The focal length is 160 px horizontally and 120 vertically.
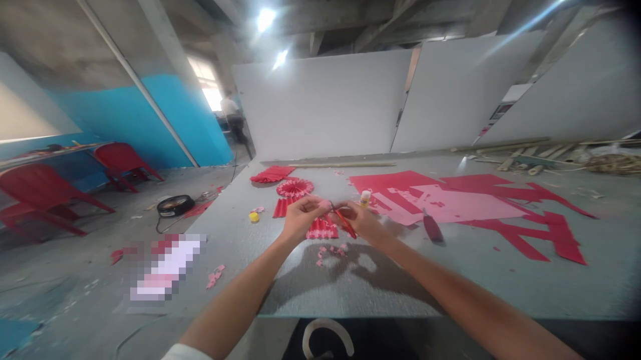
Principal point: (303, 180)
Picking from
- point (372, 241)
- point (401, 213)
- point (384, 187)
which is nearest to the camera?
point (372, 241)

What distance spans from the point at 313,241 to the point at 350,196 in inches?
10.44

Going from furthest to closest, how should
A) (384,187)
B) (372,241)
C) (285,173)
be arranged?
(285,173) → (384,187) → (372,241)

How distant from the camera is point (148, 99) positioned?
255.1cm

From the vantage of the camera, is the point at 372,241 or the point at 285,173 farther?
the point at 285,173

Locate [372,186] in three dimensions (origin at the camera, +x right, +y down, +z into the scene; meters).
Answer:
(0.278, 0.034, 0.639)

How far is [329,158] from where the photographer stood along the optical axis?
98.2 centimetres

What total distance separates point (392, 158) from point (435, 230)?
2.108ft

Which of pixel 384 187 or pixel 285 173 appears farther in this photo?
pixel 285 173

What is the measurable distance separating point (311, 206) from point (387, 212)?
275 mm

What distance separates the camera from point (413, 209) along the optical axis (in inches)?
19.33

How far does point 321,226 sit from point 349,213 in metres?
0.127

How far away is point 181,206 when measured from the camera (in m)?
1.985

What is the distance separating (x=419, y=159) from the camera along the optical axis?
34.82 inches

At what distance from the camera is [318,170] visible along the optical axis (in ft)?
2.674

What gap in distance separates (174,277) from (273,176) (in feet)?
1.769

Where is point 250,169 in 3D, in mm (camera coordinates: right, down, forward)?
(-299, -84, 922)

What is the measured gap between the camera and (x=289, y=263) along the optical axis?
0.361 m

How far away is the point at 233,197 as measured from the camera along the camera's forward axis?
2.172 feet

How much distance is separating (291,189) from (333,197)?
0.177 metres

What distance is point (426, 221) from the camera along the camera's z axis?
0.438 m

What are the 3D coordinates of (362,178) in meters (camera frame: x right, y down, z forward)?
(0.269, -0.013, 0.719)
